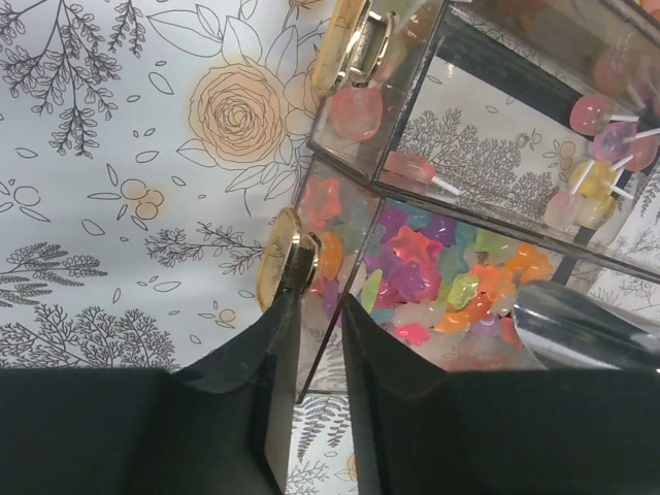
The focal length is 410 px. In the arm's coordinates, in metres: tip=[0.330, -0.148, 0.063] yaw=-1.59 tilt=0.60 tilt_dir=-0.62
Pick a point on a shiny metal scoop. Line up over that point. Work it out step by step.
Shiny metal scoop: pixel (571, 330)
Spot straight below the gripper: (314, 294)
Offset right in the picture ≈ 0.135 m
Offset up in the picture ≈ -0.041 m
Picture right, in the arm's axes = (cos(yaw), sin(yaw)) = (cos(-1.59), sin(-1.59)) = (-0.019, -1.000)
Picture up, in the arm's axes = (-sin(yaw), cos(yaw)) = (1.000, -0.019)
Move = offset right × picture right + offset up × picture up = 0.135 × (-0.019, -1.000) + (-0.041) × (1.000, -0.019) = (-0.044, -0.134) m
Goal = tip + move = (0.330, -0.148) + (-0.044, -0.134) = (0.286, -0.282) m
Length of the move = √((-0.044)² + (-0.134)²) = 0.141 m
Lined up already (within 0.02 m)? 0.141 ≥ 0.02, so no
